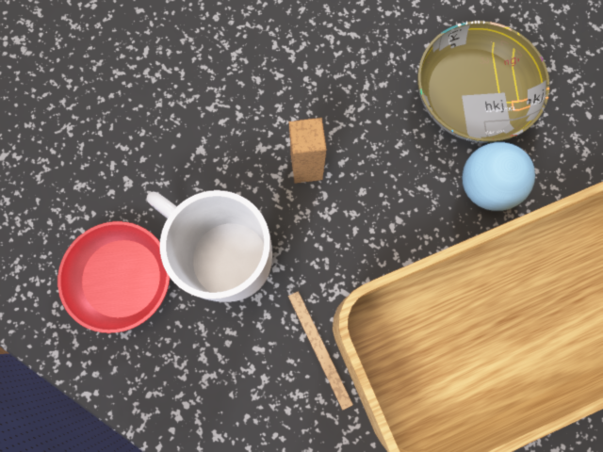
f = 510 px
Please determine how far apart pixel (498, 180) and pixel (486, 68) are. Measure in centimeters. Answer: 13
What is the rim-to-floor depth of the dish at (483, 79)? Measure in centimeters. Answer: 2
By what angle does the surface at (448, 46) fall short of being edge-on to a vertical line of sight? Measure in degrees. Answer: 41
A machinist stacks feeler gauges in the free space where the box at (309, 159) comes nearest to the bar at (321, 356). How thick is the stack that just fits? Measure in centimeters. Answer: 10
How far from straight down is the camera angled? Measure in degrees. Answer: 12
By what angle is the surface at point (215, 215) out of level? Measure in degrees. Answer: 87
